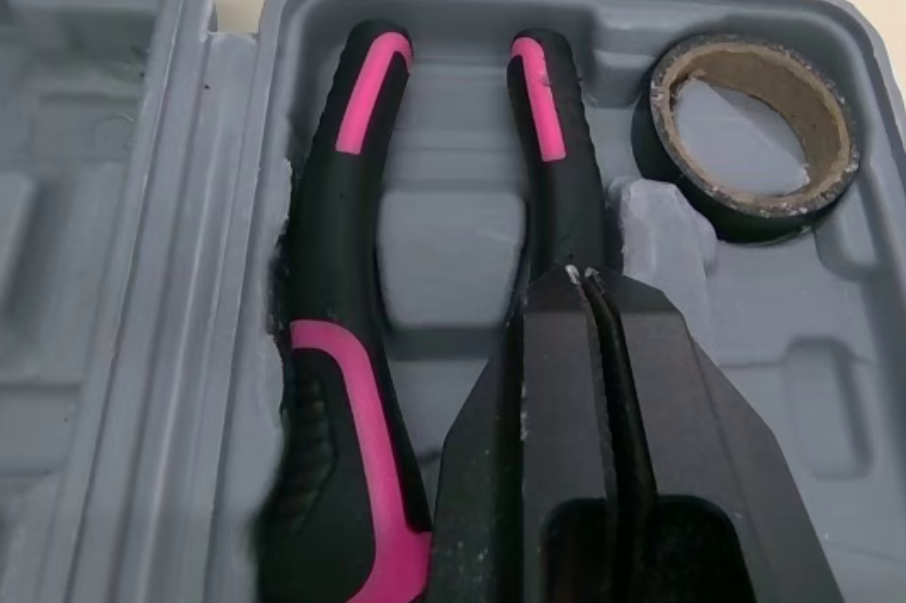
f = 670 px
**What's the tape roll at (770, 72)'s width (centimetres)?**
4.2 cm wide.

**what is distance of the tape roll at (770, 72) to the camera
Answer in centimetres.**
13.6 cm.

